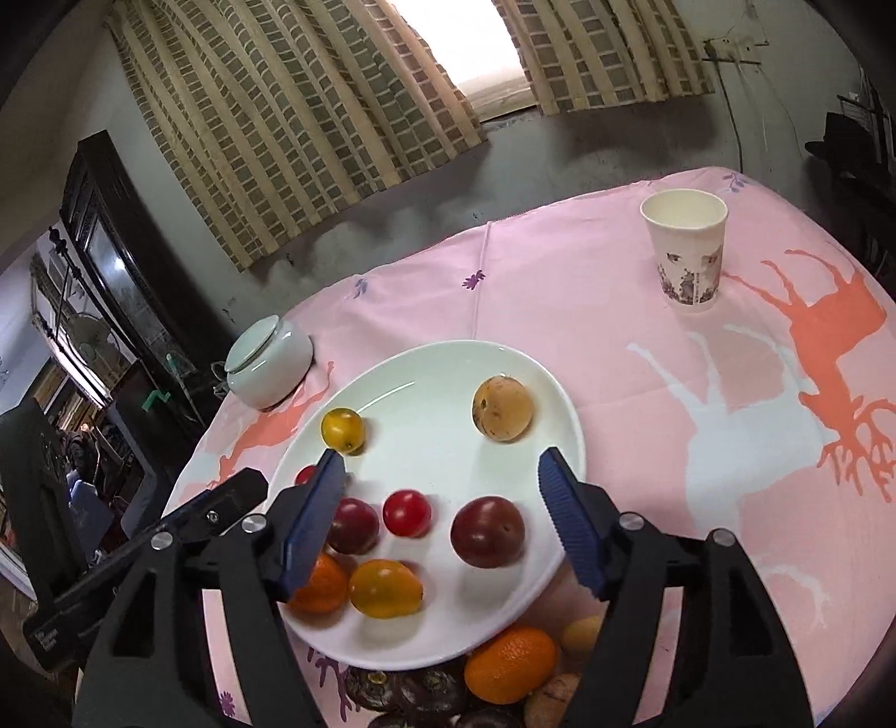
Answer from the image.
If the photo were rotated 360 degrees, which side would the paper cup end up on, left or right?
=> Right
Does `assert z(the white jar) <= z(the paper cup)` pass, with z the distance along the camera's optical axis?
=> No
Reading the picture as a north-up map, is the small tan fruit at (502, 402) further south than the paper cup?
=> Yes
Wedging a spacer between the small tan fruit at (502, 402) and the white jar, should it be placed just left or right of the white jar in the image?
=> Right
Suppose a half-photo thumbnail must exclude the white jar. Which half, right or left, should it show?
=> Right
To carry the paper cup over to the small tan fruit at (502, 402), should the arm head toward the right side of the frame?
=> No
